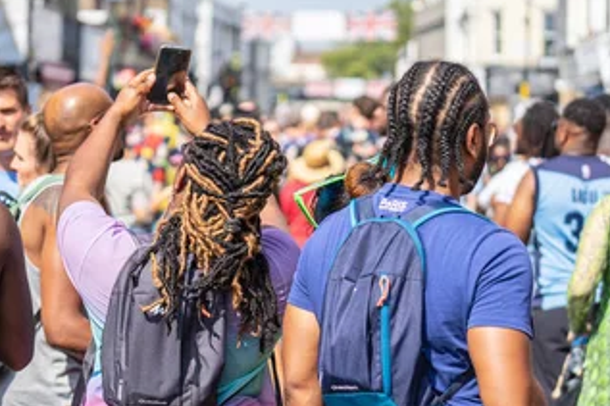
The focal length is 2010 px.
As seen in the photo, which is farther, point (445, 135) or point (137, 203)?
point (137, 203)

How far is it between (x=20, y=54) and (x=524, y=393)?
113ft

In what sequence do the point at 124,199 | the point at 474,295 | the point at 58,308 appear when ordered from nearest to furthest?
the point at 474,295 < the point at 58,308 < the point at 124,199

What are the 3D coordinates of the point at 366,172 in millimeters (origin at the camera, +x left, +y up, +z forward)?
(-178, 89, 5814)

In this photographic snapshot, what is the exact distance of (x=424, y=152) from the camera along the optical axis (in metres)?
4.15

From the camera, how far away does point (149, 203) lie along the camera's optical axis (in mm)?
13201

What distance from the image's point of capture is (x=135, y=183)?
1300cm

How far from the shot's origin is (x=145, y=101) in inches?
201

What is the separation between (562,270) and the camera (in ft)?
30.4

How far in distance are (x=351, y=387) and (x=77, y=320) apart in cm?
134

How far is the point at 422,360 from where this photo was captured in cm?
398

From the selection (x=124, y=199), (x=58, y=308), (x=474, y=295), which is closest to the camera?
(x=474, y=295)

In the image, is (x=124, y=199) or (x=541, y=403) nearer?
(x=541, y=403)

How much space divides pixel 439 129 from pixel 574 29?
62.4m

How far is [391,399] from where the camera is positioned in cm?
396

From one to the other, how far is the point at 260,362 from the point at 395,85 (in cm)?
78

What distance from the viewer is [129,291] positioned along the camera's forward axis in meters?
4.51

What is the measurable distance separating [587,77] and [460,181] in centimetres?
5764

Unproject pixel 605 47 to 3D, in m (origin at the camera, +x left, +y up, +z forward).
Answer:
(-8.45, 4.39, 56.55)

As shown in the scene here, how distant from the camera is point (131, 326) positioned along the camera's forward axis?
4.49 meters

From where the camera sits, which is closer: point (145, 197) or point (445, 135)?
point (445, 135)

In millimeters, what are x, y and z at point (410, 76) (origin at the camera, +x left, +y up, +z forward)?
(-223, 267, 4226)

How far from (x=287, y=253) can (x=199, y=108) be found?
1.96 ft
